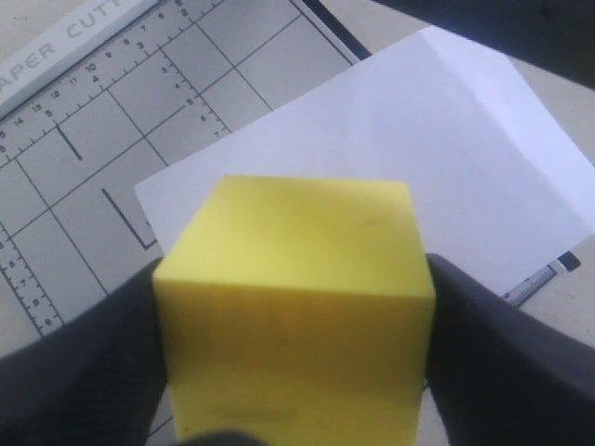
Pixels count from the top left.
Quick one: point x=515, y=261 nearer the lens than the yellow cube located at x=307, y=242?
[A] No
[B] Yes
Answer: [A] No
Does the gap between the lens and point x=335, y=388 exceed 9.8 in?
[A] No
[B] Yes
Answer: [A] No
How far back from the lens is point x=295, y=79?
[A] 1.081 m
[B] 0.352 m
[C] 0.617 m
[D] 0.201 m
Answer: [D] 0.201 m
